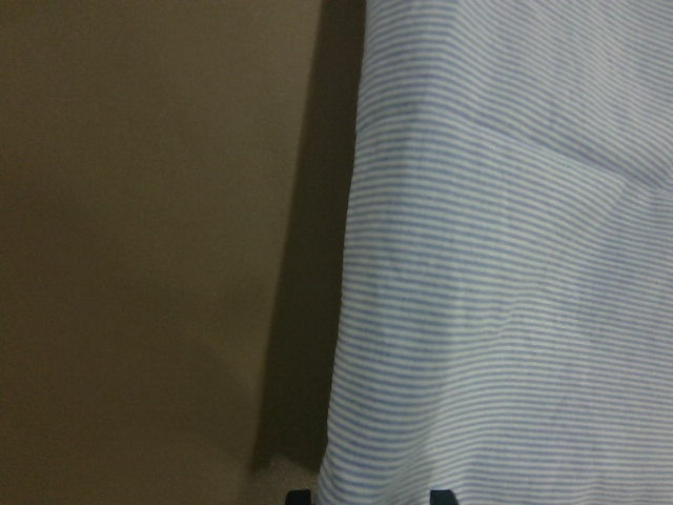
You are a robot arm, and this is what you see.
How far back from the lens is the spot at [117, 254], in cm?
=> Depth: 14.8 centimetres.
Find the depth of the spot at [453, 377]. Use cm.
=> That's 16.7 centimetres.
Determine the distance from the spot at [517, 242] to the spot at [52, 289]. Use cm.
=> About 15.2 centimetres, straight-line.
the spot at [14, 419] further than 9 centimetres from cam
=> Yes.
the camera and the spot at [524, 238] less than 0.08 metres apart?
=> No.
